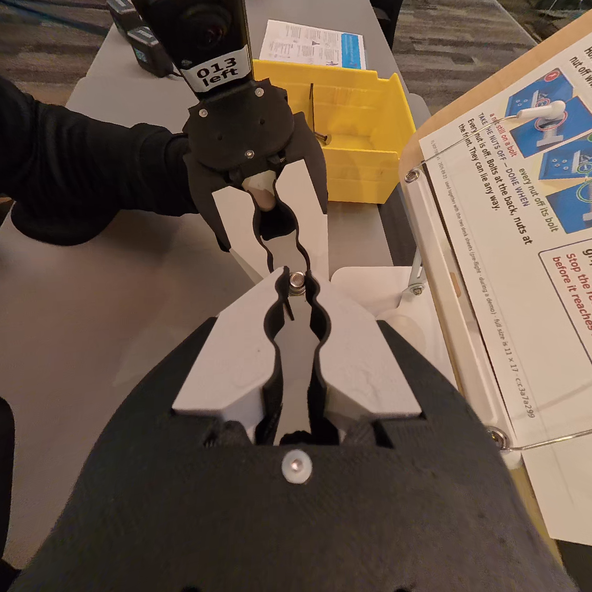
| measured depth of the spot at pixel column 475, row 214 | 18 centimetres |
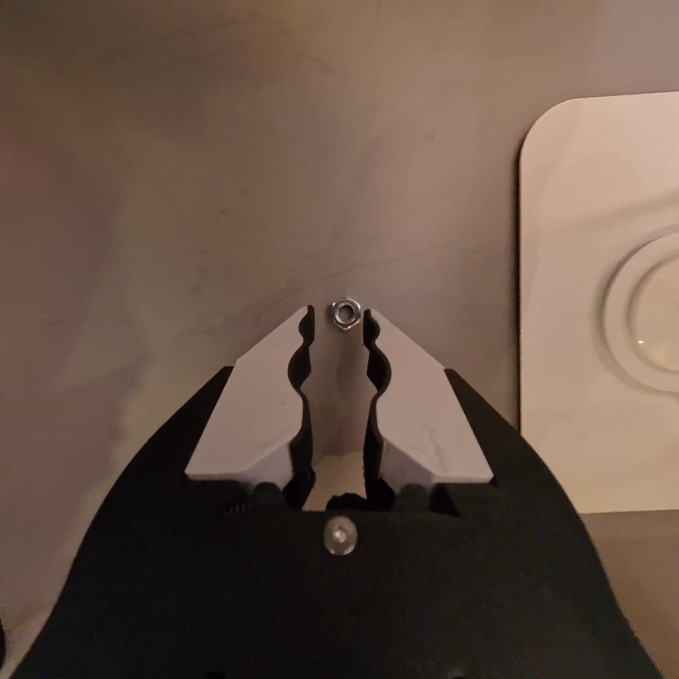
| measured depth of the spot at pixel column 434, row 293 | 16 centimetres |
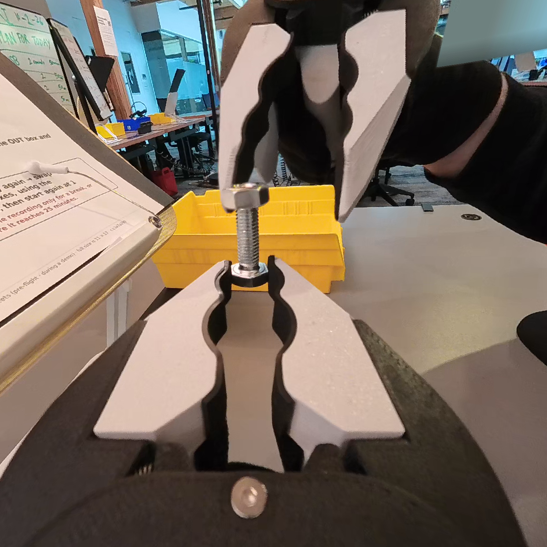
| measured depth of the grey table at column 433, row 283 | 45 centimetres |
